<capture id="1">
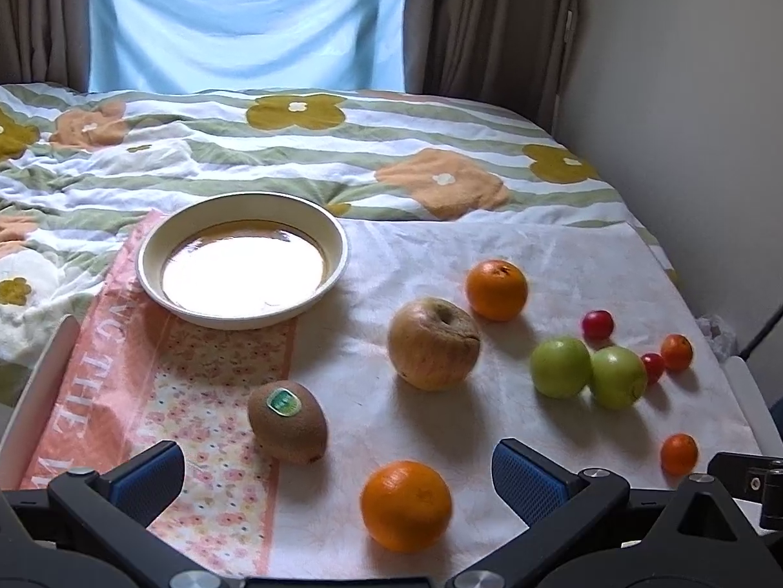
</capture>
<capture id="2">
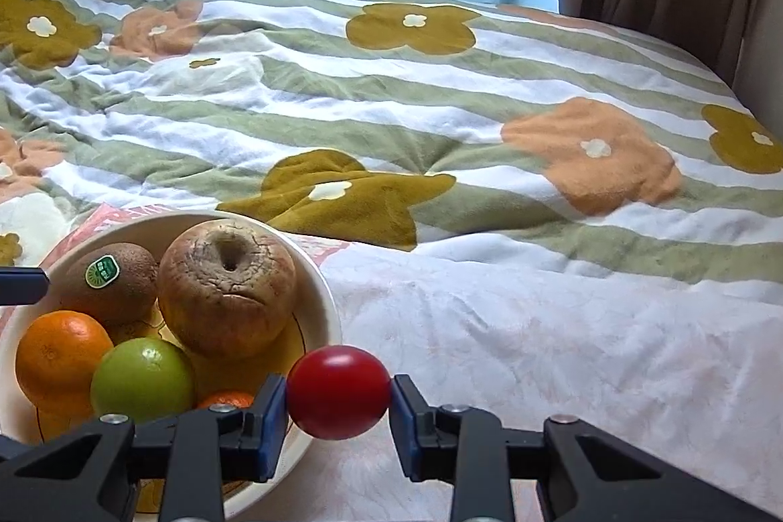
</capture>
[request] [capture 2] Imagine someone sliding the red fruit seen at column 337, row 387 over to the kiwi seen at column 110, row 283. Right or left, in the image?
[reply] Left.
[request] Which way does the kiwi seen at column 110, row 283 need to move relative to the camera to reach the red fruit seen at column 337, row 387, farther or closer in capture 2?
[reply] Closer.
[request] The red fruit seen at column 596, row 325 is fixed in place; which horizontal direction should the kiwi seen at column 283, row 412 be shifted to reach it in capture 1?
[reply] Right.
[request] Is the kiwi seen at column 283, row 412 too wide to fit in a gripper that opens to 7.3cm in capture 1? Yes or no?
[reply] No.
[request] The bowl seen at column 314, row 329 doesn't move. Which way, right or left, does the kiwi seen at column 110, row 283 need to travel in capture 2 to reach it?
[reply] Right.
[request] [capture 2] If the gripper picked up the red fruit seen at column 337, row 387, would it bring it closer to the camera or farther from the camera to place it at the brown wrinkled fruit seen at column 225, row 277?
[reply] Farther.
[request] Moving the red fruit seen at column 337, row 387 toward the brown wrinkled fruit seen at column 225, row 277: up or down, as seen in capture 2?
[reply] Up.
